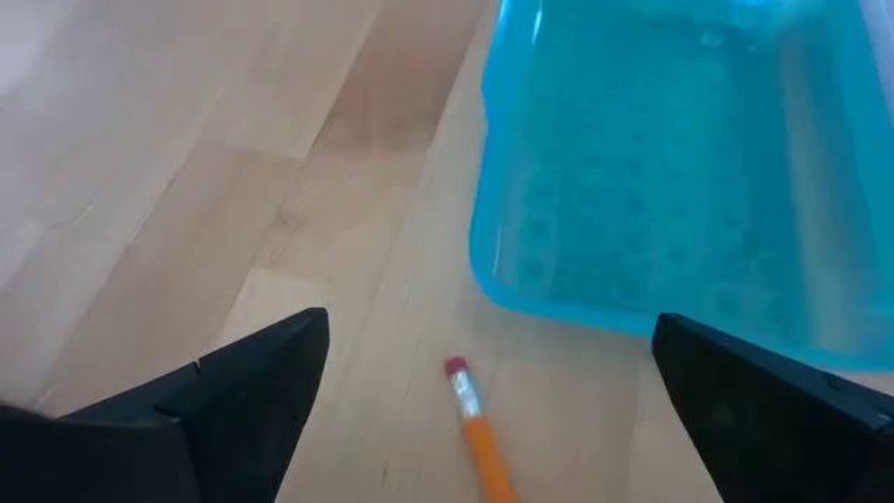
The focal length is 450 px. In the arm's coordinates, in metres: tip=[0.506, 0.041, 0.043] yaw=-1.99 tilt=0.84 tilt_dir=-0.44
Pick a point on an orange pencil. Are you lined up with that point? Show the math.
Orange pencil: pixel (479, 435)
Where the gripper would land if lowered straight down: (480, 377)
Offset right in the picture ≈ 0.000 m
Offset up in the picture ≈ -0.017 m
Picture right, in the arm's axes = (cos(yaw), sin(yaw)) = (cos(-1.99), sin(-1.99)) = (-0.407, -0.913)
Picture up, in the arm's axes = (-sin(yaw), cos(yaw)) = (0.913, -0.407)
Move = offset right × picture right + offset up × picture up = 0.000 × (-0.407, -0.913) + (-0.017) × (0.913, -0.407) = (-0.016, 0.007) m
Goal = tip + move = (0.506, 0.041) + (-0.016, 0.007) = (0.490, 0.048) m
Distance to move = √((-0.016)² + 0.007²) = 0.017 m
Lined up (within 0.02 m)? 0.017 < 0.02, so yes
